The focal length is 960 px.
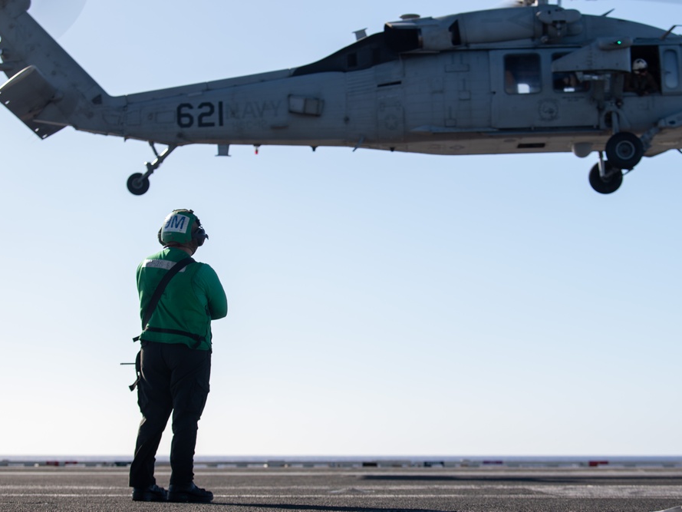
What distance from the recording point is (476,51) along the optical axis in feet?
65.2

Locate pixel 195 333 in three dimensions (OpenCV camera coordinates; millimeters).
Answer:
(-1041, 553, 6868)

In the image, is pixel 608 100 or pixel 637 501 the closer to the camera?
pixel 637 501

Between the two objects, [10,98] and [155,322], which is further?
[10,98]

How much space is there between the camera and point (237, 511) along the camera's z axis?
5.71m

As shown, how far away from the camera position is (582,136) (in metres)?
19.9

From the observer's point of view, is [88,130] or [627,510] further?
[88,130]

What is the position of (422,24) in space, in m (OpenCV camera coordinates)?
(1.68, -4.78, 19.87)

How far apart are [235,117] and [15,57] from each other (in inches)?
250

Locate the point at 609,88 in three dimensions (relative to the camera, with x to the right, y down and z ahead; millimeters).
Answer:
(5479, -3413, 19532)

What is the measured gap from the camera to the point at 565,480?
41.5ft

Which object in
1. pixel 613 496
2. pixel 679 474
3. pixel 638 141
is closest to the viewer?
pixel 613 496

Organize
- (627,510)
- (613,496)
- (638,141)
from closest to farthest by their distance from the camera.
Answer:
(627,510) → (613,496) → (638,141)

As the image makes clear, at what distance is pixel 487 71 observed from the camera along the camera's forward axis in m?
19.7

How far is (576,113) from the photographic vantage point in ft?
64.4

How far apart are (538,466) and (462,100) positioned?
825cm

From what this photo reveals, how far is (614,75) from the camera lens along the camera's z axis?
19686 mm

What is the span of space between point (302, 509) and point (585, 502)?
2.13m

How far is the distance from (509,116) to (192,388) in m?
14.1

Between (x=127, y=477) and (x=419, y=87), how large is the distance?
10.4 m

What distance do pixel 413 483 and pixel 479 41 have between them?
1221 centimetres

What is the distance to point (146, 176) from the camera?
20.7m

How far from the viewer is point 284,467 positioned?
1964cm
